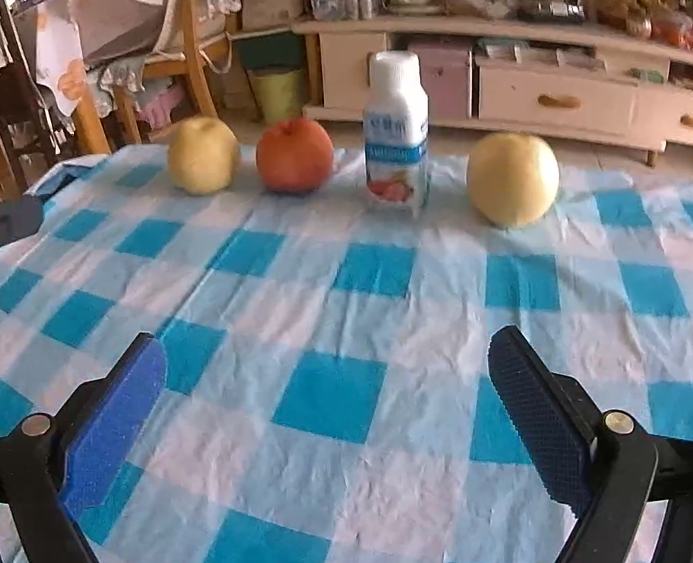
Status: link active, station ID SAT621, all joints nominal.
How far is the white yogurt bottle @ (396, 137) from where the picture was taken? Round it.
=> Close to 32 cm.
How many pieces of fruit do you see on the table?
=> There are three pieces of fruit on the table.
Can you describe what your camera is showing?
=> My gripper is over a table with a blue and white checked cloth, where some fruit and a white bottle stand in a row, with a cluttered room and a low cabinet behind.
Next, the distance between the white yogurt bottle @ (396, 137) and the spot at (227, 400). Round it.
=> The distance is about 23 cm.
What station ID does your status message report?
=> It's SAT621.
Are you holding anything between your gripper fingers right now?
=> No, there is nothing between my gripper fingers.
